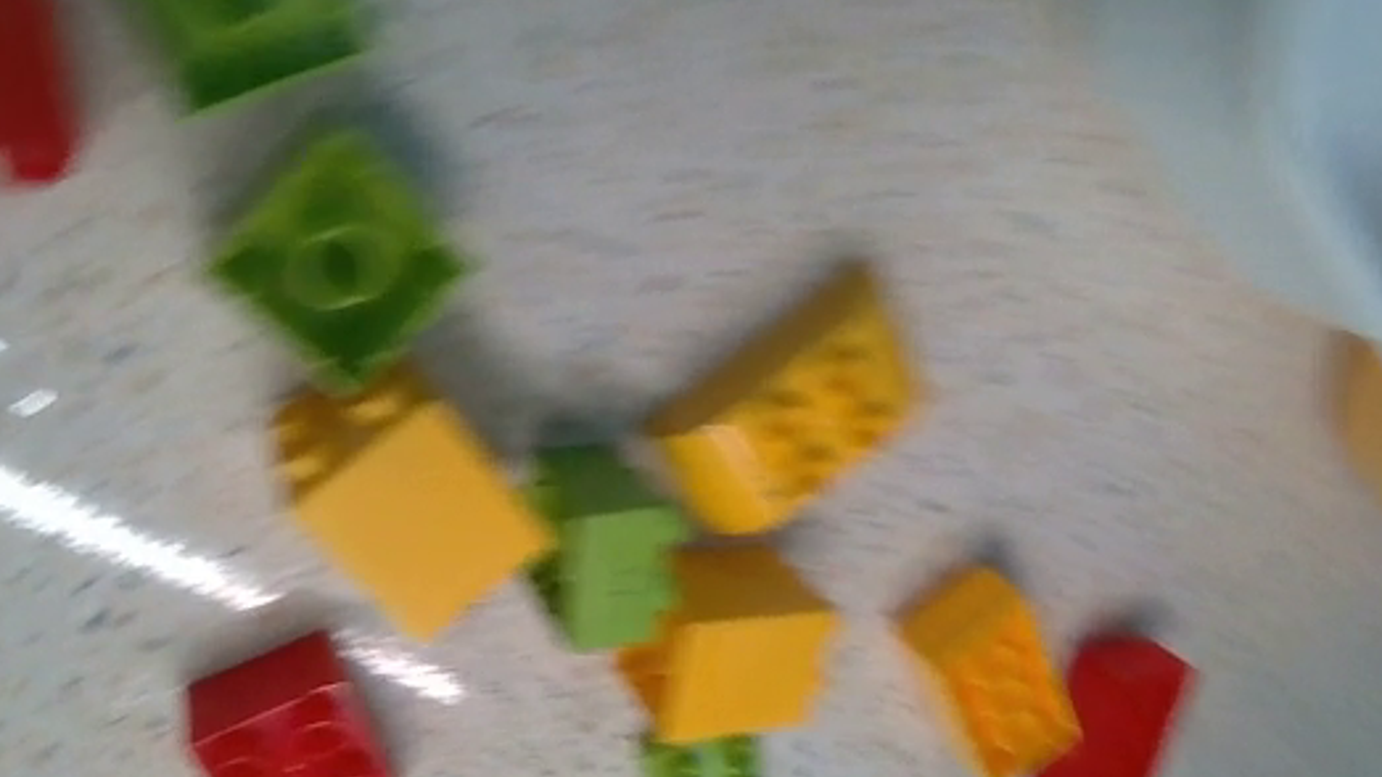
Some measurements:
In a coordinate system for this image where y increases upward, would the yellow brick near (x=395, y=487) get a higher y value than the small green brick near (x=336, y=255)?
No
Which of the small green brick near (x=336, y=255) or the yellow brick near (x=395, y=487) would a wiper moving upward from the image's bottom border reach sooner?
The yellow brick
